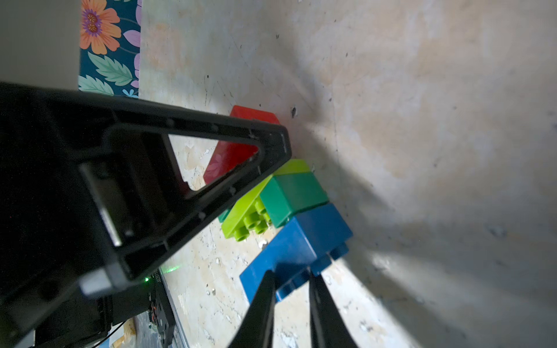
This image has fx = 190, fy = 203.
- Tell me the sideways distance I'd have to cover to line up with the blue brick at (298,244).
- 0.4 cm right
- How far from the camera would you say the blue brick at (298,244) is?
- Around 8.1 cm
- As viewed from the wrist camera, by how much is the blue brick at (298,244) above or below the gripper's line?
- 2.6 cm up
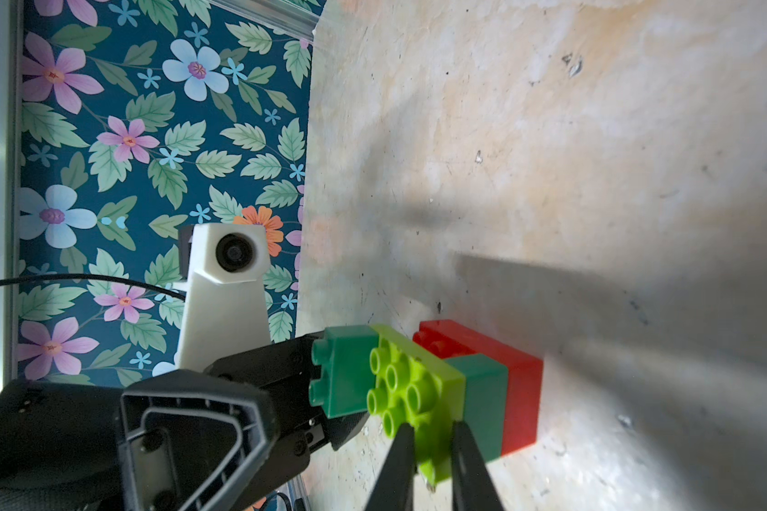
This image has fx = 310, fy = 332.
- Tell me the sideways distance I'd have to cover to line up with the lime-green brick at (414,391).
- 0.4 cm left
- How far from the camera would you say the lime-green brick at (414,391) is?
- Around 8.4 cm
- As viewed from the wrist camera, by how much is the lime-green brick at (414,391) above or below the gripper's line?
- 2.1 cm up
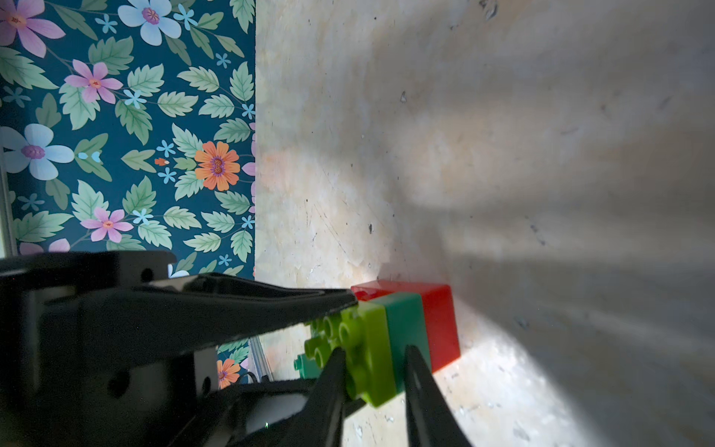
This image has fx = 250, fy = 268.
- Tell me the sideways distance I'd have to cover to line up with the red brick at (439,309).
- 3.0 cm right
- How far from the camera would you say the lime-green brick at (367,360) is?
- Around 8.9 cm
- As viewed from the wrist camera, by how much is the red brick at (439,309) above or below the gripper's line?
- 0.5 cm up
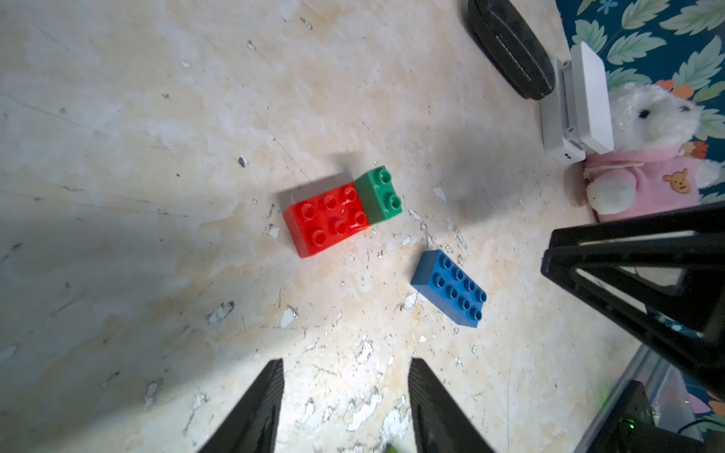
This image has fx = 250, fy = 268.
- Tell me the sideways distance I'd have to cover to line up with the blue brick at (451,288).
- 7.9 cm right
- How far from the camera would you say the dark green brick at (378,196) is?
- Around 16.5 cm
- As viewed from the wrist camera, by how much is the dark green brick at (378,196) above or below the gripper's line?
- 3.1 cm up
